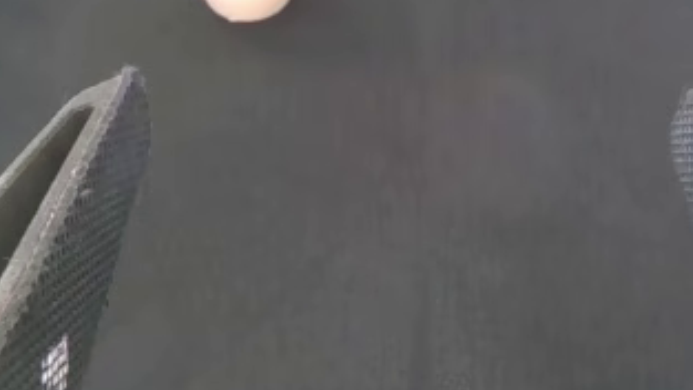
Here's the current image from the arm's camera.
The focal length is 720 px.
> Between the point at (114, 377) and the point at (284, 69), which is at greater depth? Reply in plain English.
The point at (284, 69) sits farther back.
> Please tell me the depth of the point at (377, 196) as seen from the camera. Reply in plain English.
Depth: 383 mm.
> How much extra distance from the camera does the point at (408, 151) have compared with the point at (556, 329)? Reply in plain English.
58 mm, approximately.
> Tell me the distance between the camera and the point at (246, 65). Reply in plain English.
About 436 mm from the camera.
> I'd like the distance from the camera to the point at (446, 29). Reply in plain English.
443 mm.
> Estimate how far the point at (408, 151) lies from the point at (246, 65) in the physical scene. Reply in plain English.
Close to 117 mm.
